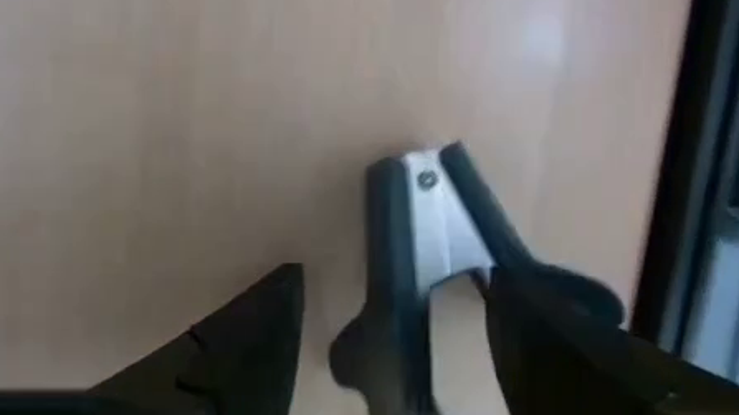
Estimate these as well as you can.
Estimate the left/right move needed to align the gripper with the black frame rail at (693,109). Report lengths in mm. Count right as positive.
93

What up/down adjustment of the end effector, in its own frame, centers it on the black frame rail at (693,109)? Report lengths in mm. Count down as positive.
-26

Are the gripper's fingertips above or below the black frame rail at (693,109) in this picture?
below

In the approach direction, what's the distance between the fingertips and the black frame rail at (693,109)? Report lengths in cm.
5.9

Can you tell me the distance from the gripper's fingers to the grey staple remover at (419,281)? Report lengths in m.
0.013

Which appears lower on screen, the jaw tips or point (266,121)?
the jaw tips

